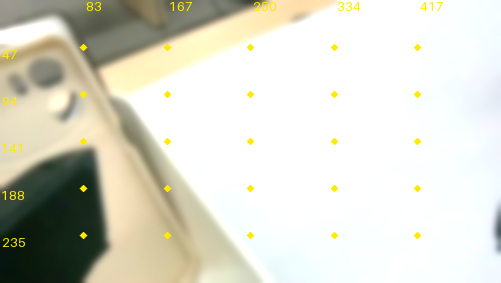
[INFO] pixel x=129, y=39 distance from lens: 178.7 cm.
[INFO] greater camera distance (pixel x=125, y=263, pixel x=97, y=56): Pixel x=97, y=56.
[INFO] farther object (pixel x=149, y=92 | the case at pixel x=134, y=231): Pixel x=149, y=92.
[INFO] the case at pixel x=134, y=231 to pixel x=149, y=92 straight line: 19.4 cm.
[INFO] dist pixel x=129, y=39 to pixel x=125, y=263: 169.2 cm.
